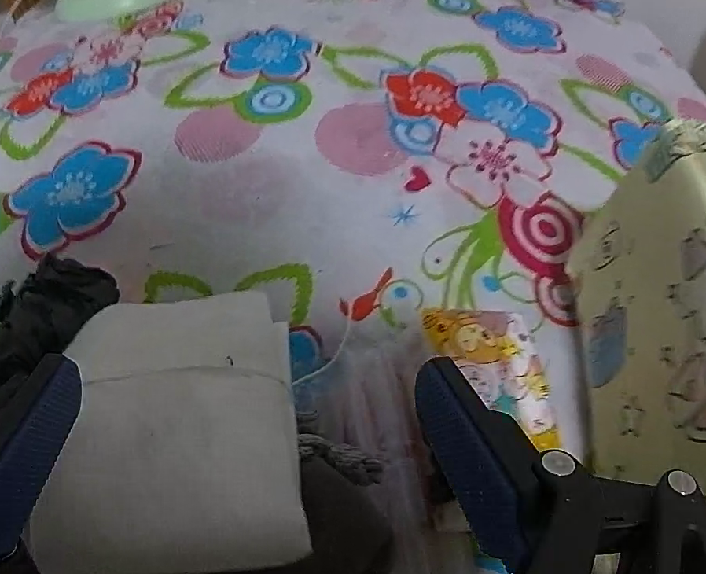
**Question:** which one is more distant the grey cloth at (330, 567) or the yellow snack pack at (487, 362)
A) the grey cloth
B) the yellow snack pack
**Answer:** B

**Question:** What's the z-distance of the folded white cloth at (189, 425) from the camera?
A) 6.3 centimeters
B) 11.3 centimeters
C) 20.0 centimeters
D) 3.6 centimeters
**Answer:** B

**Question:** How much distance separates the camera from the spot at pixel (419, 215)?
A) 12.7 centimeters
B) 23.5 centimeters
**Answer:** B

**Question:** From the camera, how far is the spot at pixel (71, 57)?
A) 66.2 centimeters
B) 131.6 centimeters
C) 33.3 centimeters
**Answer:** C

